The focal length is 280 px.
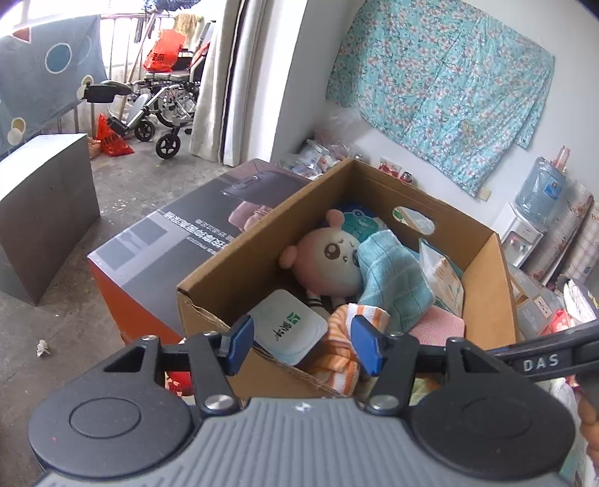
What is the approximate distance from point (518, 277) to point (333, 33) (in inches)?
64.63

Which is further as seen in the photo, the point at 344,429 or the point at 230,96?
the point at 230,96

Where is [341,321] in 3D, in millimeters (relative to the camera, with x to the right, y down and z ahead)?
(38, 62, 260)

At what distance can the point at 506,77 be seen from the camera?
110.5 cm

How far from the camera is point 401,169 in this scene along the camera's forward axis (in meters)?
1.79

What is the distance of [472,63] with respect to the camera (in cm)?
117.3

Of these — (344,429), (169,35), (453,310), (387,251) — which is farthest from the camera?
(169,35)

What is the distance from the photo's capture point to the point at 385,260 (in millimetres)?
302

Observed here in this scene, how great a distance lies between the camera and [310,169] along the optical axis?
167.1 cm

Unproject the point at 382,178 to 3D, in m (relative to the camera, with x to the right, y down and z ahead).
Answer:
(0.136, -0.130, 0.449)

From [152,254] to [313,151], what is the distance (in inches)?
59.10

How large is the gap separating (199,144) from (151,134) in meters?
0.48

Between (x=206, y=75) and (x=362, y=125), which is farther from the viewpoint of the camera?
(x=362, y=125)

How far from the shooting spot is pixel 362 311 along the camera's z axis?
25.2cm

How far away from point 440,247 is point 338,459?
18.84 inches

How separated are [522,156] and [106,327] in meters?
2.29

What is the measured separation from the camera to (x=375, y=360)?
0.324 feet

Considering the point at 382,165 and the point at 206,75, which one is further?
the point at 382,165

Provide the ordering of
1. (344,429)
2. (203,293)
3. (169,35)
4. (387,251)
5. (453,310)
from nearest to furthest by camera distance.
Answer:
1. (344,429)
2. (203,293)
3. (387,251)
4. (453,310)
5. (169,35)

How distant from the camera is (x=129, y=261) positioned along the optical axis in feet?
1.27

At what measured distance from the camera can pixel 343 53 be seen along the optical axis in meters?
1.49

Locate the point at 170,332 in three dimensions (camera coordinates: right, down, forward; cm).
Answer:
(-17.3, 10.1, 33.2)

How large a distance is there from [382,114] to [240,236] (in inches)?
69.00
